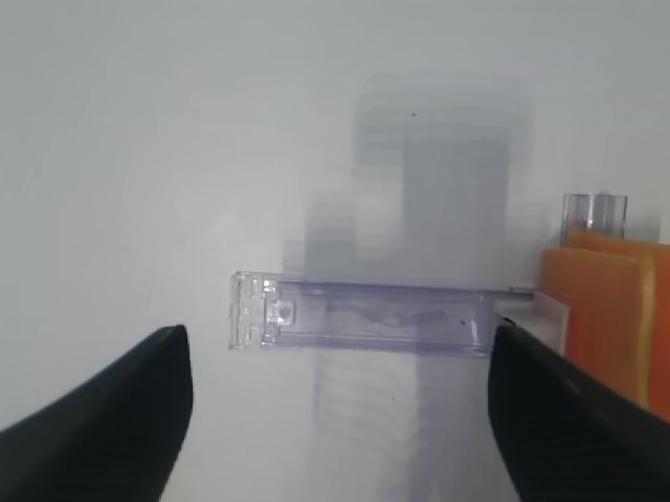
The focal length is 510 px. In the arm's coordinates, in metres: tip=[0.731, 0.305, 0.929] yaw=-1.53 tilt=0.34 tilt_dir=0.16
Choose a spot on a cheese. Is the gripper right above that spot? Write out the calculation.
Cheese: at (612, 315)
Going straight down, the gripper lands at: (347, 271)
Offset right in the image ≈ 0.097 m
Offset up in the image ≈ -0.006 m
Image right, in the arm's axes = (cos(yaw), sin(yaw)) = (cos(-1.53), sin(-1.53)) = (0.041, -0.999)
Image up, in the arm's axes = (-sin(yaw), cos(yaw)) = (0.999, 0.041)
Move = offset right × image right + offset up × image up = 0.097 × (0.041, -0.999) + (-0.006) × (0.999, 0.041) = (-0.002, -0.097) m
Target = tip + move = (0.731, 0.305) + (-0.002, -0.097) = (0.729, 0.208) m
Distance to move = √((-0.002)² + (-0.097)²) = 0.097 m
Lined up (within 0.02 m)? 0.097 ≥ 0.02, so no
